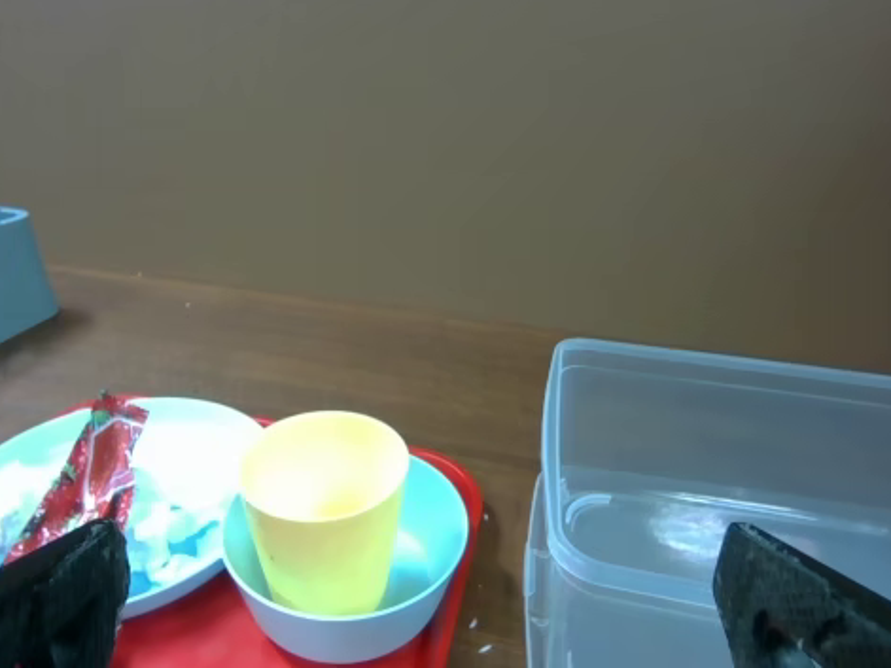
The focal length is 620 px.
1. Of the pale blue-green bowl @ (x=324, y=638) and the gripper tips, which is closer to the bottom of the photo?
the pale blue-green bowl @ (x=324, y=638)
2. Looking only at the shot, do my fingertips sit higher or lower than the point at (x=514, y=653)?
higher
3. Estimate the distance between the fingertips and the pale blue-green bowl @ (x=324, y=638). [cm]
19.5 cm
